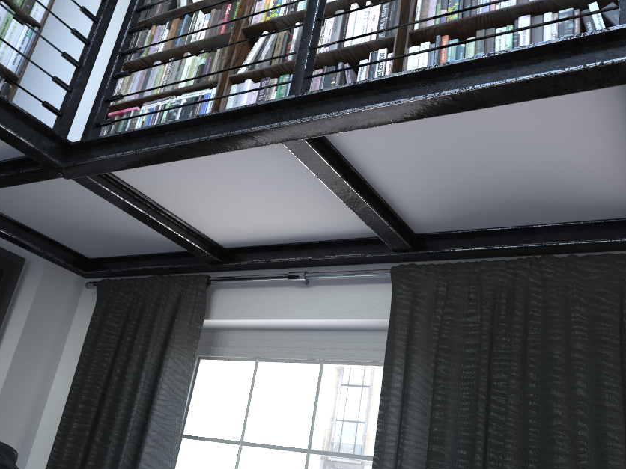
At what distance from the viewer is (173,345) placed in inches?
108

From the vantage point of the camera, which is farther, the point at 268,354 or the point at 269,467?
the point at 268,354

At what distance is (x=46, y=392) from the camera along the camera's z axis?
10.4 feet

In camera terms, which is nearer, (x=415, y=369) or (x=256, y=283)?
(x=415, y=369)

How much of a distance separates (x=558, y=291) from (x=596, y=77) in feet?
2.81

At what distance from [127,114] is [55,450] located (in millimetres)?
1635

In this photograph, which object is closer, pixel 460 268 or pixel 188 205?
pixel 460 268

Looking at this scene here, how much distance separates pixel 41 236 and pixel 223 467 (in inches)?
54.3

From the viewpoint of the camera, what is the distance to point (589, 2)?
2.29 meters

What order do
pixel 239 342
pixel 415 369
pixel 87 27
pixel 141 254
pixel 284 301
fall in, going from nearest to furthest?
1. pixel 415 369
2. pixel 284 301
3. pixel 239 342
4. pixel 141 254
5. pixel 87 27

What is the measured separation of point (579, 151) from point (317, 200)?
0.89m

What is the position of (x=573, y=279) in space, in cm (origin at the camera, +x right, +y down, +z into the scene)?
(80, 14, 206)

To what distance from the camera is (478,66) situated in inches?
59.9

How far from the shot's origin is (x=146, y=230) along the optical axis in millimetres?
2850

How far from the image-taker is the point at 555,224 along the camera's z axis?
7.14 feet

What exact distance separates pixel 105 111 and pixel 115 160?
1.00 ft

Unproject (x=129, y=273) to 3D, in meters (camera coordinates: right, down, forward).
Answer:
(-0.88, 0.19, 3.20)

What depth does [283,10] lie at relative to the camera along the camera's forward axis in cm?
310

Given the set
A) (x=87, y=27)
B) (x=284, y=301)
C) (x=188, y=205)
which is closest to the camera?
(x=188, y=205)

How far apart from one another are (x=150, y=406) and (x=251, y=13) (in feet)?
6.20

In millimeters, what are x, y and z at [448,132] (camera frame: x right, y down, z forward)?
(368, -276, 1790)

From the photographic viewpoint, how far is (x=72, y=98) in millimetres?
2262

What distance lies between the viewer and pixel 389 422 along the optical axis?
218 centimetres
